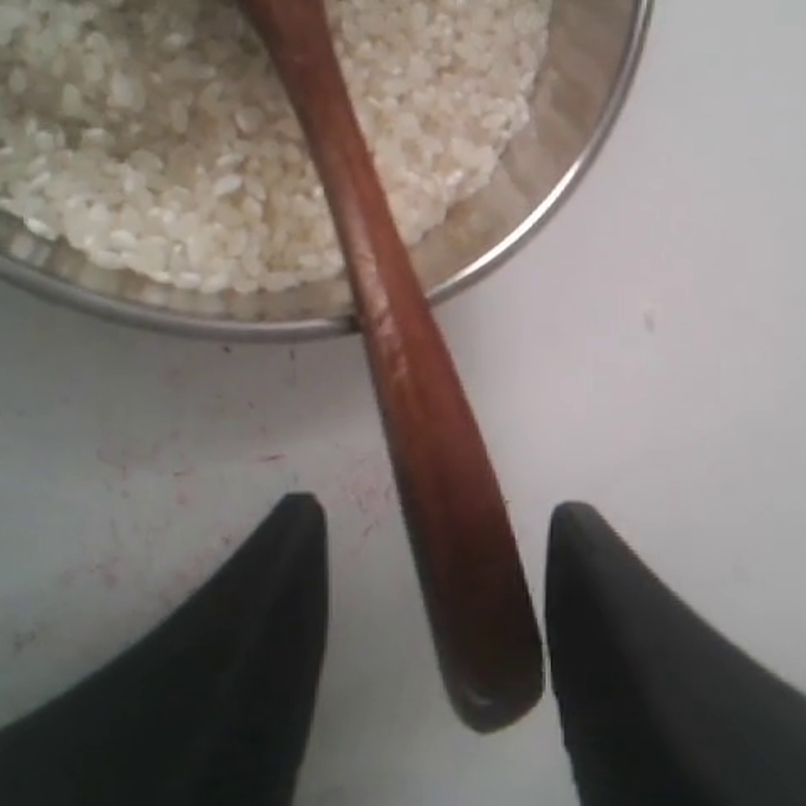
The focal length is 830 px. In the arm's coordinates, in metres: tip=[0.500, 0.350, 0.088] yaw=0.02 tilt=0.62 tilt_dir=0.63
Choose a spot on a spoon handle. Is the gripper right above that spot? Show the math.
Spoon handle: at (403, 360)
Going straight down, the gripper lands at: (446, 585)
Offset right in the image ≈ -0.008 m
Offset up in the image ≈ 0.033 m
Image right, in the arm's axes = (cos(yaw), sin(yaw)) = (cos(0.02), sin(0.02)) = (1.000, 0.020)
Image up, in the arm's axes = (-sin(yaw), cos(yaw)) = (-0.020, 1.000)
Move = offset right × image right + offset up × image up = -0.008 × (1.000, 0.020) + 0.033 × (-0.020, 1.000) = (-0.009, 0.033) m
Goal = tip + move = (0.500, 0.350) + (-0.009, 0.033) = (0.491, 0.383) m
Distance to move = √((-0.009)² + 0.033²) = 0.034 m
Lined up (within 0.02 m)? 0.034 ≥ 0.02, so no
